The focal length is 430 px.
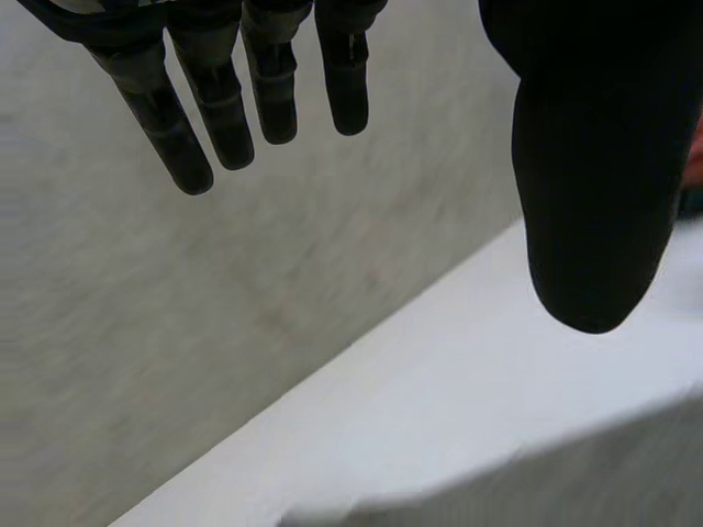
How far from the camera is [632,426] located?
0.959ft

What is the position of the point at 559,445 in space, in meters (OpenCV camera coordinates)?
(0.149, 0.128, 0.307)

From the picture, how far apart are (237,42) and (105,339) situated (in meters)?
0.47

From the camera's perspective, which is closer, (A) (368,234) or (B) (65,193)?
(B) (65,193)

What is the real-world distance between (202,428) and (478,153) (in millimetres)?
720

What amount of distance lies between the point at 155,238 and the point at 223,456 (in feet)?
0.99

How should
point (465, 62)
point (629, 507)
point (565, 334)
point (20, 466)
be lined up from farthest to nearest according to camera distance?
1. point (465, 62)
2. point (20, 466)
3. point (565, 334)
4. point (629, 507)

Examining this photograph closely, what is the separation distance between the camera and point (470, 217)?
0.87 meters

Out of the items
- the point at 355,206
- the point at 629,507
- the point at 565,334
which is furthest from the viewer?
the point at 355,206

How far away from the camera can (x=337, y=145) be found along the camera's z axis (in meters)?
0.73

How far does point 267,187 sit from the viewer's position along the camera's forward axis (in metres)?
0.66

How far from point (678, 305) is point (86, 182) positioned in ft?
2.20

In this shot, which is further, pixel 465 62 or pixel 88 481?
pixel 465 62

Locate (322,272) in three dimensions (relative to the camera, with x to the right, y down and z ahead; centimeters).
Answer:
(-4.9, 0.9, 70.0)

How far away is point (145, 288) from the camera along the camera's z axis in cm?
57.3

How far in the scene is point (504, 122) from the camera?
939 millimetres

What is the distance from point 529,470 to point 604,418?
0.221 ft

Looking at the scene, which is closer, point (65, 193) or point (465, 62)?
point (65, 193)

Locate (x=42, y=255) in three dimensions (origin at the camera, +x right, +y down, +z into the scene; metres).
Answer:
(-0.377, -0.014, 0.520)

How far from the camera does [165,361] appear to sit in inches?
22.75

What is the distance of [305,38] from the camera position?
2.341 ft

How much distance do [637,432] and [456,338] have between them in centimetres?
26.3

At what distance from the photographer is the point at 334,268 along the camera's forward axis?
0.71 m
